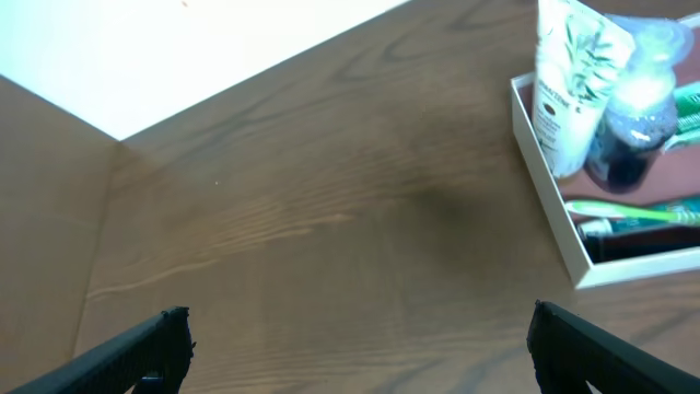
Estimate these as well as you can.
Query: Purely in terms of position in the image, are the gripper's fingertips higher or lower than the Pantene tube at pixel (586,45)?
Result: lower
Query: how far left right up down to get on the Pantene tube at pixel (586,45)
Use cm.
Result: right 14.6; up 6.1
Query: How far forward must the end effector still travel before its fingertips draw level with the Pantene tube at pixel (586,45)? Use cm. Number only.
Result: 16.7
